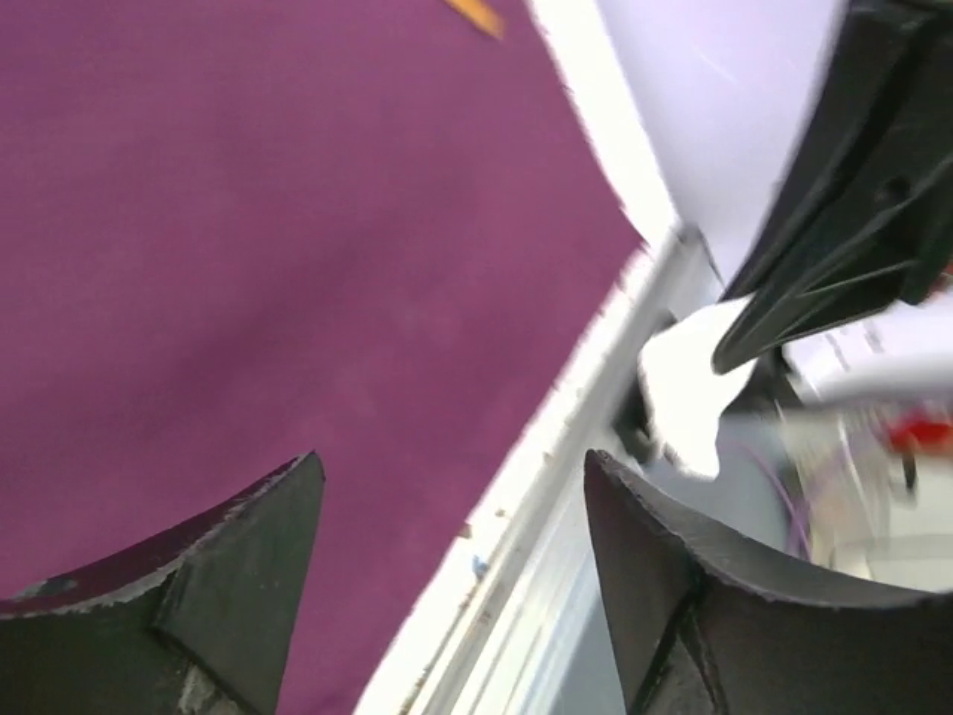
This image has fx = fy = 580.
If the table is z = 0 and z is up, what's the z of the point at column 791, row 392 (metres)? 0.151 m
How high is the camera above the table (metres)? 0.284 m
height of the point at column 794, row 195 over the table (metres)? 0.242 m
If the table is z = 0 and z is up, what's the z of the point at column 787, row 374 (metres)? 0.151 m
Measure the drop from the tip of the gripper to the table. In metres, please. 0.178 m
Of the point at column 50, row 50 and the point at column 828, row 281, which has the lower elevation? the point at column 50, row 50
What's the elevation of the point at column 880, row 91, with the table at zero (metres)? 0.272 m
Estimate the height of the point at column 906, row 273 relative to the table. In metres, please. 0.267 m
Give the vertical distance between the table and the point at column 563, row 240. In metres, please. 0.000 m
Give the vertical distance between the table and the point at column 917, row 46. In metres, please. 0.282 m
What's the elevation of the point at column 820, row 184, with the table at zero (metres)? 0.251 m
